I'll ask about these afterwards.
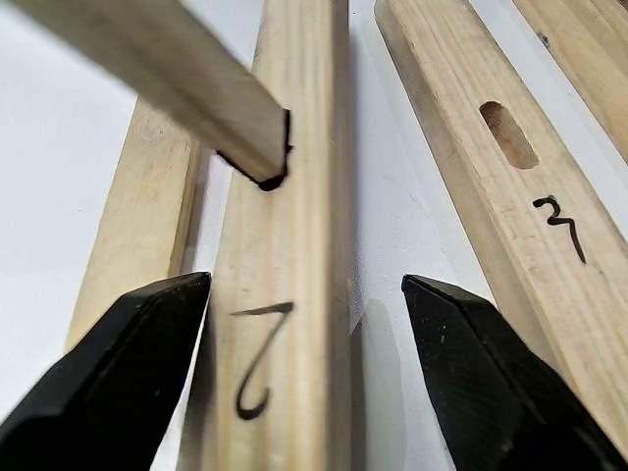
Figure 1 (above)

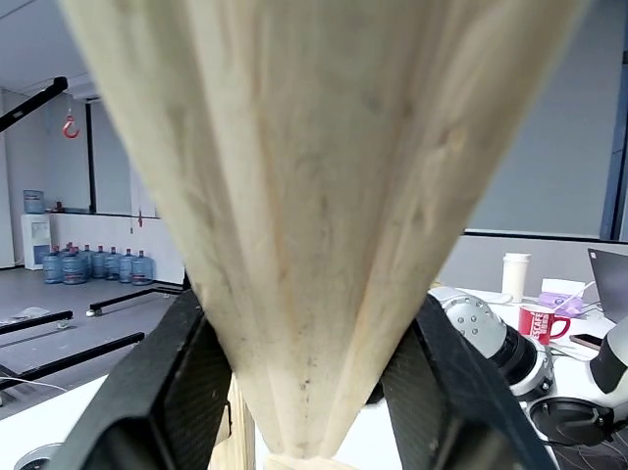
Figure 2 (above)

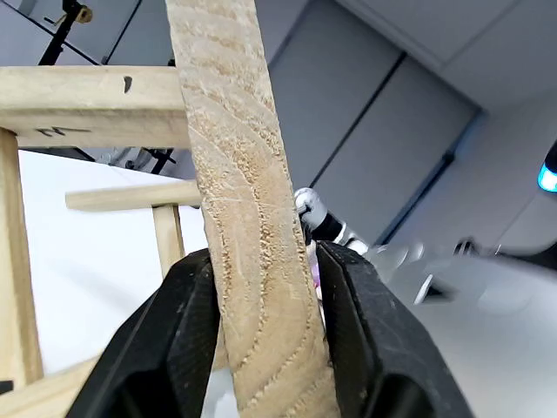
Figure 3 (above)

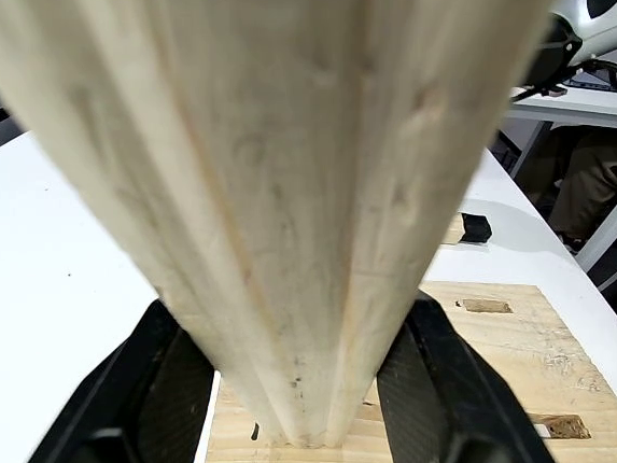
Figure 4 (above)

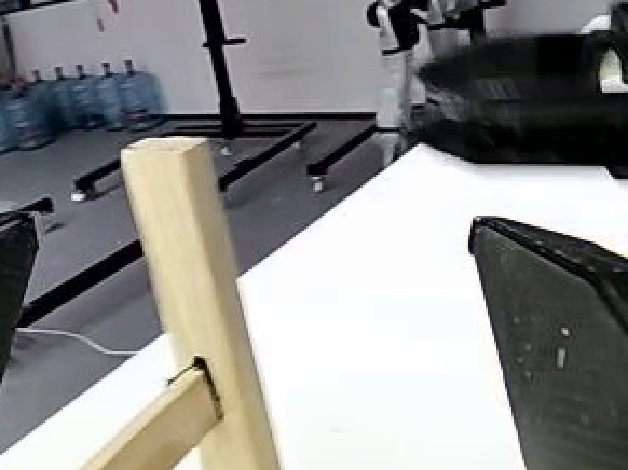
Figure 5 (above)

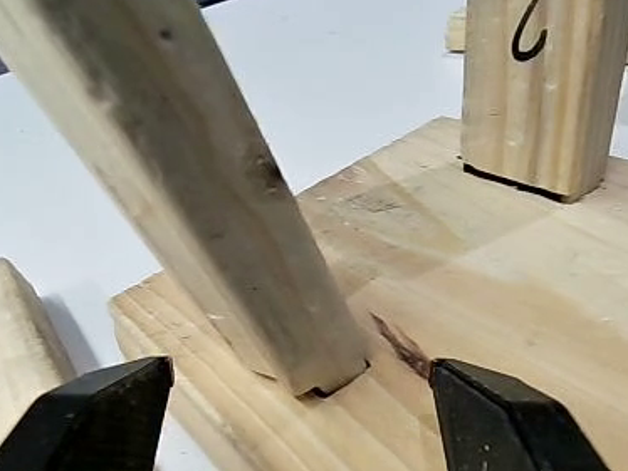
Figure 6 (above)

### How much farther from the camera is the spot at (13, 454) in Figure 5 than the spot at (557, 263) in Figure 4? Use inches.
5.2 in

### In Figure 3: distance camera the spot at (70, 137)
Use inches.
4.6 in

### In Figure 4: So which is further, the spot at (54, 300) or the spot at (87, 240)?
the spot at (87, 240)

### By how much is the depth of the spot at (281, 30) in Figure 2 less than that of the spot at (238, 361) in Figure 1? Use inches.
1.7 in

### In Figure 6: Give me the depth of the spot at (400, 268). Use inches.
5.2 in

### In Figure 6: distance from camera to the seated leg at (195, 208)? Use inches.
3.1 in

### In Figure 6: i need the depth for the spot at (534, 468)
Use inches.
2.3 in

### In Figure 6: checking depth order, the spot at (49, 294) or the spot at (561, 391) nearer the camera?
the spot at (561, 391)

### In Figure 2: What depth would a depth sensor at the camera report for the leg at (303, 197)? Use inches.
1.7 in

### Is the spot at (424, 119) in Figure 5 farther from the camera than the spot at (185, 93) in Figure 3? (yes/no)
yes

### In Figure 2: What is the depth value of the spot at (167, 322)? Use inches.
2.5 in

